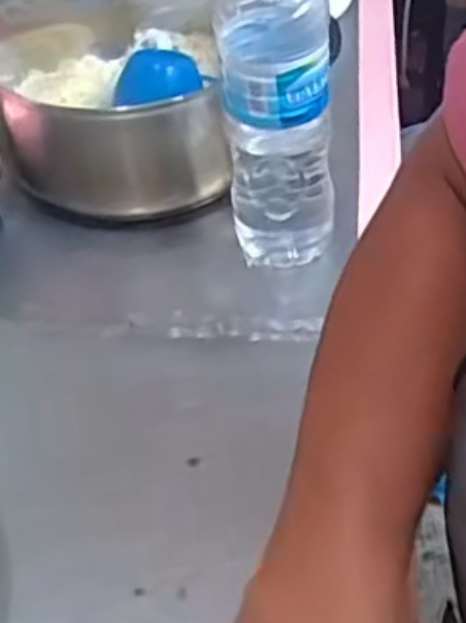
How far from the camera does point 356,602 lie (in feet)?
1.087

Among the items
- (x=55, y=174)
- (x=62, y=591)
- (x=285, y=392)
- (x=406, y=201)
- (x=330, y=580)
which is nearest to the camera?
(x=330, y=580)

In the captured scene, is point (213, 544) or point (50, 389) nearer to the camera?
point (213, 544)

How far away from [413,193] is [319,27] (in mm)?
199

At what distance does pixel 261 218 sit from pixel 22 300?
0.187m

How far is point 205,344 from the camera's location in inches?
25.47

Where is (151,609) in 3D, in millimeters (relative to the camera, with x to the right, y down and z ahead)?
(-45, 166, 535)

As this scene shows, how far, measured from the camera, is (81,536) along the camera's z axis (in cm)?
56.0

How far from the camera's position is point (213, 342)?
648mm

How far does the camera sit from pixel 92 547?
0.556m

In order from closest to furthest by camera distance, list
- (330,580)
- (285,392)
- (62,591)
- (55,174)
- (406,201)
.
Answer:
(330,580), (406,201), (62,591), (285,392), (55,174)

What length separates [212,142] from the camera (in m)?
0.682

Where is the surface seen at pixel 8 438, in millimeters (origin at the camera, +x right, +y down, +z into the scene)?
(-143, 80, 600)

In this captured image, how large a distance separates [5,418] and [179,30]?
42.1 centimetres

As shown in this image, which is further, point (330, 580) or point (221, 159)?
point (221, 159)

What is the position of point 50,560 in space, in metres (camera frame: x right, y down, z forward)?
(-0.105, 0.142, 0.551)

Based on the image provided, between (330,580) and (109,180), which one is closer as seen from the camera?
(330,580)

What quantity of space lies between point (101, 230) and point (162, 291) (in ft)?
0.256

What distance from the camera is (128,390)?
629mm

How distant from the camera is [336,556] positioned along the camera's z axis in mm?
337

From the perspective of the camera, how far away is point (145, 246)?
2.343ft

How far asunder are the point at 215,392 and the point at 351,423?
0.907 feet

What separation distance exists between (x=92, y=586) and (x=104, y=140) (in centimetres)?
29.8
